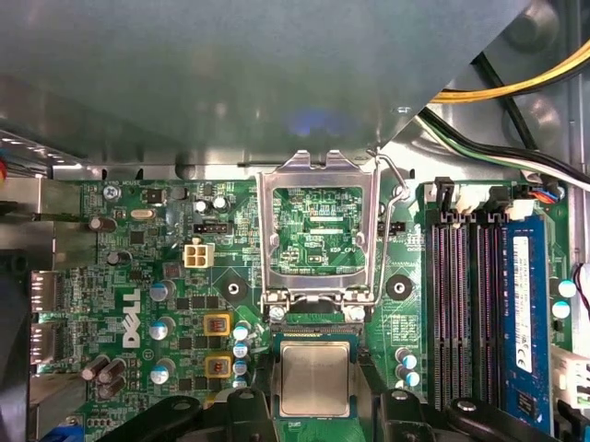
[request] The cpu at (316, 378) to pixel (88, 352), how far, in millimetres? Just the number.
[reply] 104
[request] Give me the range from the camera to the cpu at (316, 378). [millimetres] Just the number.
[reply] 158
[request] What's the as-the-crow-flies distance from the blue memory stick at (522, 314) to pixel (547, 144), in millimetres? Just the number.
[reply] 92
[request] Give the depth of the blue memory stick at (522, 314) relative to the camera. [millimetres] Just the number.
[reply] 147
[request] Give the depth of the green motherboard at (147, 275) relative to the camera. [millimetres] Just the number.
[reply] 166
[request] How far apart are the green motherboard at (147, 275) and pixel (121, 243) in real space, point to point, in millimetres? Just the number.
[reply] 19
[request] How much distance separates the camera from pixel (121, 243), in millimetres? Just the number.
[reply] 167
